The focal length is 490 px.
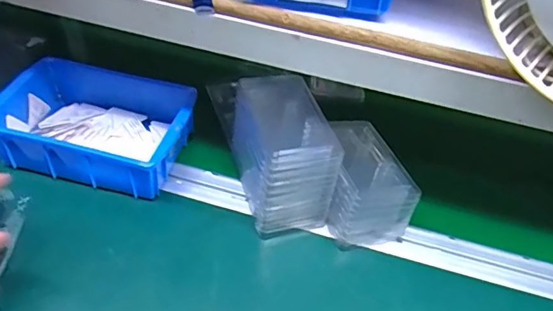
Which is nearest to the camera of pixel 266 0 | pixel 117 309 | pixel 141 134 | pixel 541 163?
pixel 266 0

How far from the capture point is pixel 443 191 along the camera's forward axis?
0.692 metres

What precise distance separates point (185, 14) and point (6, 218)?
0.950ft

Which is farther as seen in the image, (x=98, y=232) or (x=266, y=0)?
(x=98, y=232)

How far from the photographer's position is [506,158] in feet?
2.168

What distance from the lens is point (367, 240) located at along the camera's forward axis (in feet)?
1.695

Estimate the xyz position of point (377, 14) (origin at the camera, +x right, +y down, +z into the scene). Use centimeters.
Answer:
(7.9, -11.0, 38.3)

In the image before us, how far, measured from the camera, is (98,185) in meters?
0.538

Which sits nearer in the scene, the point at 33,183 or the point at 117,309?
the point at 117,309

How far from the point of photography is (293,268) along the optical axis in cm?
49.7

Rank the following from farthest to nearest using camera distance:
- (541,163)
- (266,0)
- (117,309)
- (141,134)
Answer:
1. (541,163)
2. (141,134)
3. (117,309)
4. (266,0)

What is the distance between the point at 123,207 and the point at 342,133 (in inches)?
9.93

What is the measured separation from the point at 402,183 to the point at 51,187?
382 millimetres

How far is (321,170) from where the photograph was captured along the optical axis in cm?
47.4

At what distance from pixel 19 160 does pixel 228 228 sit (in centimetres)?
24.2

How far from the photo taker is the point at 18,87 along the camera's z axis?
55.8cm

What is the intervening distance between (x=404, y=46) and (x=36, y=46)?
1.936ft

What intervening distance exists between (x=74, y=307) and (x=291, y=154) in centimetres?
24.9

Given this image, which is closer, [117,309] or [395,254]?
[117,309]

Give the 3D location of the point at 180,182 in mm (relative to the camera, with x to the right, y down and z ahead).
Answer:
(-111, 31, 573)

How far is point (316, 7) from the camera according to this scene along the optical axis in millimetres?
388

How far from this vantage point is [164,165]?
557 mm

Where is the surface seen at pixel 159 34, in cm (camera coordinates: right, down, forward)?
(-10.4, -10.9, 44.4)
